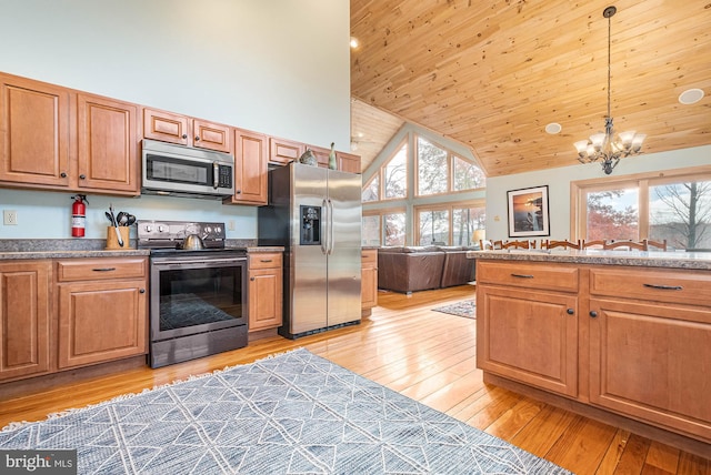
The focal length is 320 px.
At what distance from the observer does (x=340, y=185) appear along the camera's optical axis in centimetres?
353

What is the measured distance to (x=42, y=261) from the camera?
2068mm

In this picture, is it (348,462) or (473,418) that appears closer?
(348,462)

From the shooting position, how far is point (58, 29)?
2.47m

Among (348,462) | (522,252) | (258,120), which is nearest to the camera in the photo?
(348,462)

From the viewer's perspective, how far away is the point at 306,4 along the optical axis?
395cm

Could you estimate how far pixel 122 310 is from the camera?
7.69 ft

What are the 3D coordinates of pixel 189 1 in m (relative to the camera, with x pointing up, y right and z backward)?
(2.31, -1.63, -3.10)

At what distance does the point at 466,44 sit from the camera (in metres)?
4.96

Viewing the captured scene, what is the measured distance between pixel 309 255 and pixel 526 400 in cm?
219

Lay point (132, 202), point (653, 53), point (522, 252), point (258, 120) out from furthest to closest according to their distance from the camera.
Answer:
point (653, 53) > point (258, 120) > point (132, 202) > point (522, 252)

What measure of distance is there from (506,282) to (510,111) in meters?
4.90

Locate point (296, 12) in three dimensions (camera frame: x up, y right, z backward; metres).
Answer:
(2.74, -0.72, -3.86)

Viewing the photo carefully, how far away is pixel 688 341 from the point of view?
145 cm

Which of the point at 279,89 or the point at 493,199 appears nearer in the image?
the point at 279,89

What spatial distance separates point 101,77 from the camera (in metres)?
2.63

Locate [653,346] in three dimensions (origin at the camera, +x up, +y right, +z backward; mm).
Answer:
(-528, 1440, -1530)

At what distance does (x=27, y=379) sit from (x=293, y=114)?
129 inches

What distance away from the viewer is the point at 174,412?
1.81 m

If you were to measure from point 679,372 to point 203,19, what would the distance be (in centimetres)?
447

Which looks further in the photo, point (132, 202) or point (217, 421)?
point (132, 202)

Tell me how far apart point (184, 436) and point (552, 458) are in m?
1.77

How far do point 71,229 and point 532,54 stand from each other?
19.8 ft
